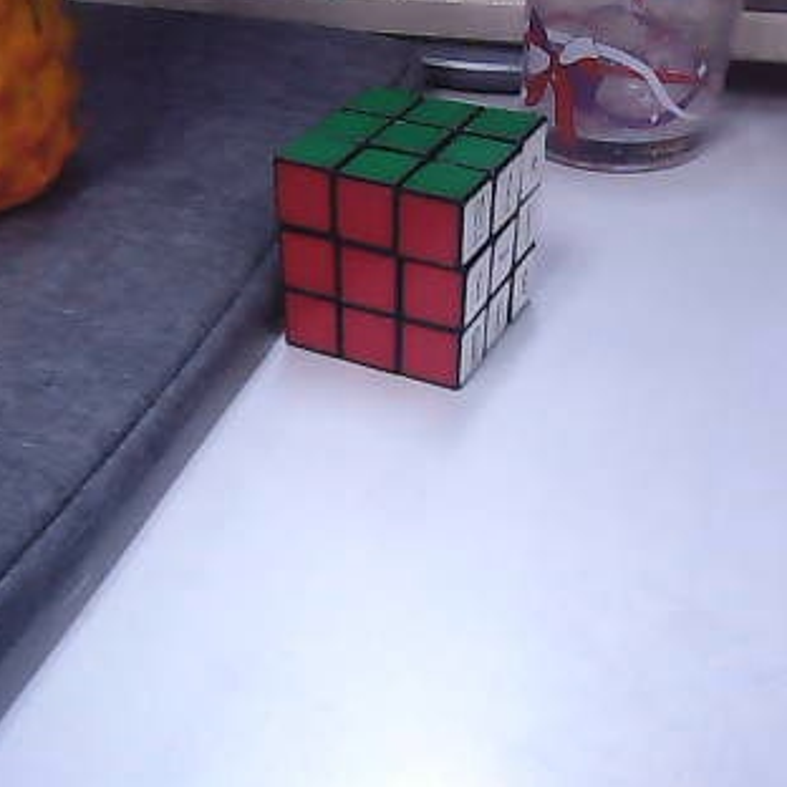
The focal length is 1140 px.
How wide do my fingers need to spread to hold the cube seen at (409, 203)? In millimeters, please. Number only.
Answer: 76
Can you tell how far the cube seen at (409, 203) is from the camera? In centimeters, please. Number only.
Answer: 29.2
